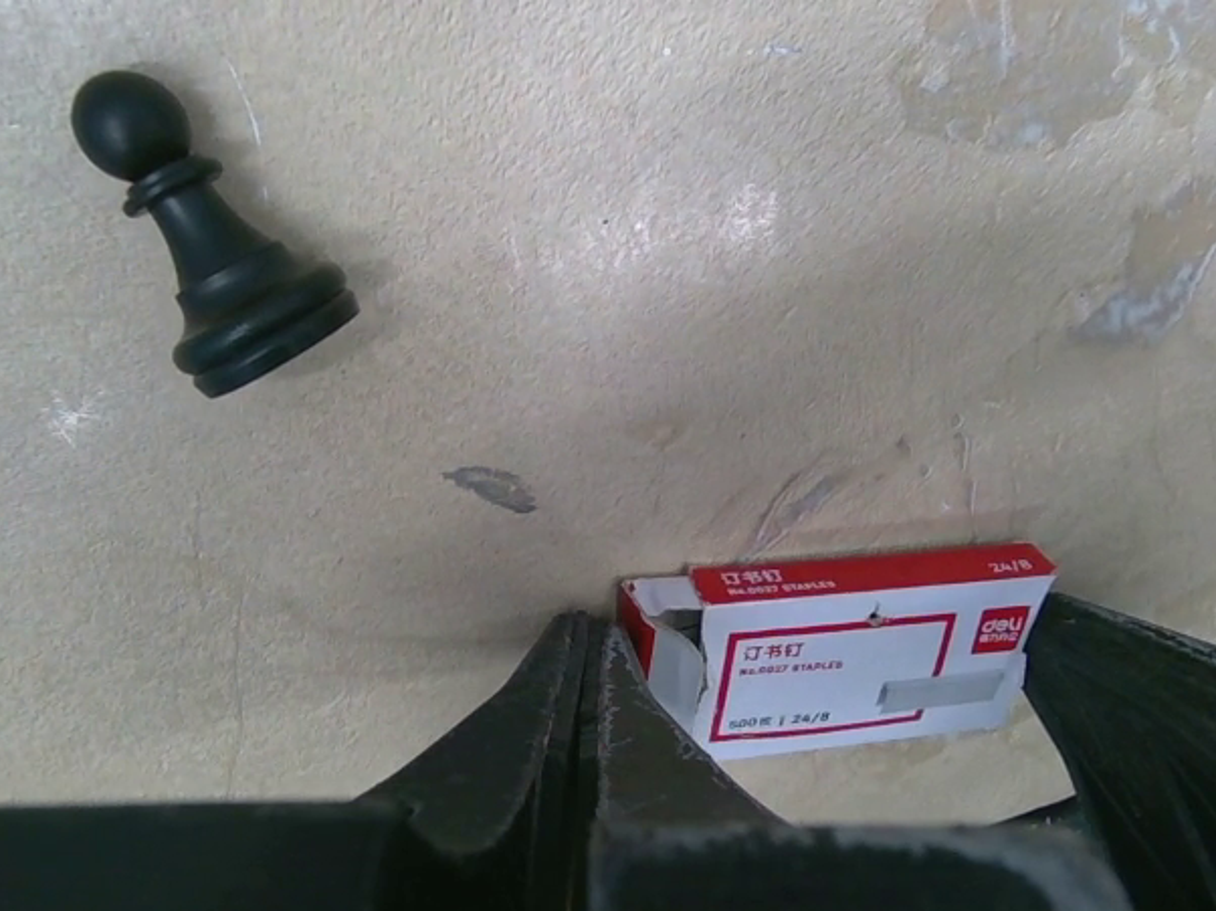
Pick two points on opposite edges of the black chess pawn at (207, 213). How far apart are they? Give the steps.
Actual size: about 3.2 cm
Opposite edges: (138, 75), (282, 363)
Apparent size = sqrt((282 - 138)^2 + (363 - 75)^2) = 322 px
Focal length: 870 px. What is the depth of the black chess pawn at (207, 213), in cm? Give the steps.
Depth = focal length * actual size / apparent size = 870 * 3.2 / 322 = 8.6 cm
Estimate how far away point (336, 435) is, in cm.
12.0
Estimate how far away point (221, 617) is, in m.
0.131
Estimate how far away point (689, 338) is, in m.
0.126
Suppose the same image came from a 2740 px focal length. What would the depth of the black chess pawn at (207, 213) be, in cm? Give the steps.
Depth = focal length * actual size / apparent size = 2740 * 3.2 / 322 = 27.2 cm
